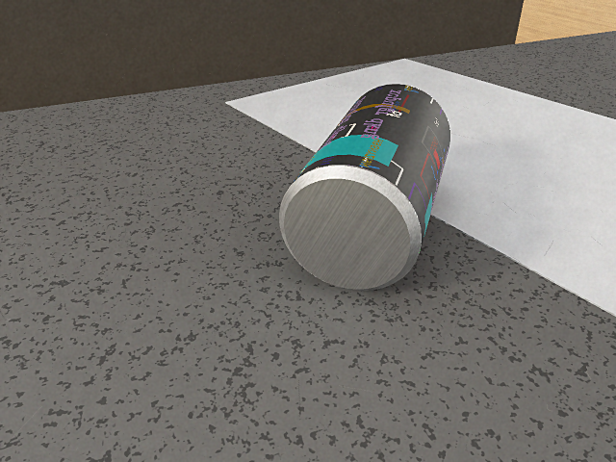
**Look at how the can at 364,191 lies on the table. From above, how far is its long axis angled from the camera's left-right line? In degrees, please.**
71

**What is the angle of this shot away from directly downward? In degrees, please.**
56

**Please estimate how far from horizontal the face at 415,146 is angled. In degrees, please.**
39

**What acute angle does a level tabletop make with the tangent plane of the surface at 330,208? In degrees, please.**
90

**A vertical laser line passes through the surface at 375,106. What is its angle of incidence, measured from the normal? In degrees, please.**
11

